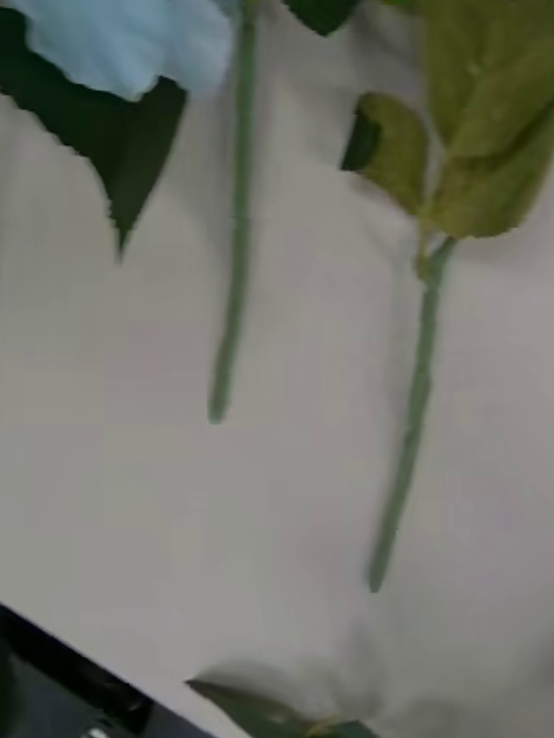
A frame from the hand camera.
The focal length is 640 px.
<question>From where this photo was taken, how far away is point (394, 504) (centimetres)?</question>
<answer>Around 27.7 cm</answer>
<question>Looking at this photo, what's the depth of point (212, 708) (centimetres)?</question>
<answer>Around 38.5 cm</answer>
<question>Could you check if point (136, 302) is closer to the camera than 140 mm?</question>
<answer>No</answer>
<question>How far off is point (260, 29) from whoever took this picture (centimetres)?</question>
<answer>Around 19.7 cm</answer>
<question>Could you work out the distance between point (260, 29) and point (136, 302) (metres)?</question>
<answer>Around 0.116 m</answer>
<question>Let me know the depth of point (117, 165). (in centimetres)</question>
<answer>Around 16.0 cm</answer>
